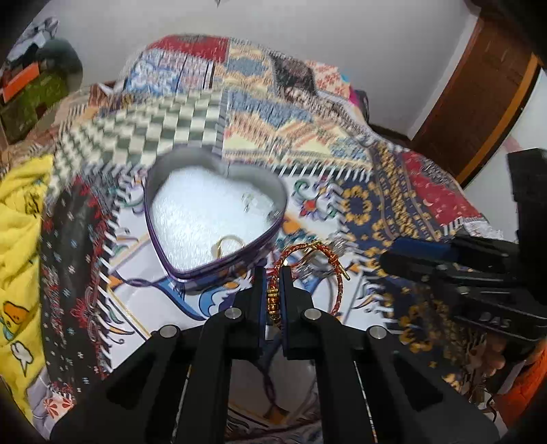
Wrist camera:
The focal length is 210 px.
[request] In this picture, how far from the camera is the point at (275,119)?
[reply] 21.7 centimetres.
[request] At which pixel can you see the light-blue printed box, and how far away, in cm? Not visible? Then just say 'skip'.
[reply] skip
